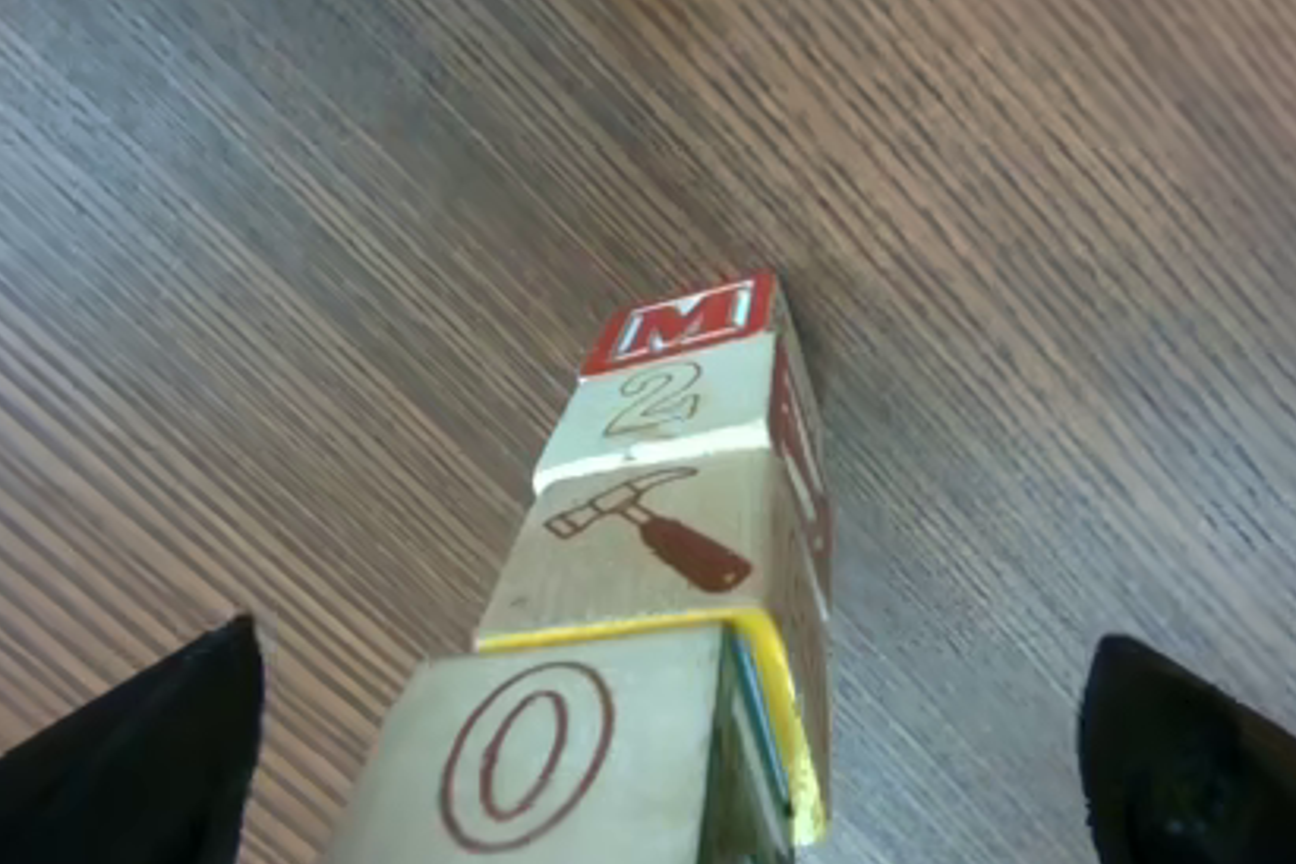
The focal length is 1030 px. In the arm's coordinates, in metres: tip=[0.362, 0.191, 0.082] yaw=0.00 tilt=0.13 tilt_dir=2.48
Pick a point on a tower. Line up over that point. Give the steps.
Tower: pixel (657, 496)
Going straight down, the gripper lands at: (725, 328)
Error right in the picture ≈ -0.004 m
Error up in the picture ≈ 0.006 m (measured in the arm's xy plane; from this camera angle, the point appears below the landing spot)
Picture right, in the arm's axes = (cos(yaw), sin(yaw)) = (cos(0.00), sin(0.00)) = (1.000, 0.000)
Picture up, in the arm's axes = (-sin(yaw), cos(yaw)) = (0.000, 1.000)
Move = error right × picture right + error up × picture up = -0.004 × (1.000, 0.000) + 0.006 × (0.000, 1.000) = (-0.004, 0.006) m
Target = tip + move = (0.362, 0.191) + (-0.004, 0.006) = (0.358, 0.197) m
Distance to move = √((-0.004)² + 0.006²) = 0.007 m
Lined up already (within 0.02 m)? 0.007 < 0.02, so yes
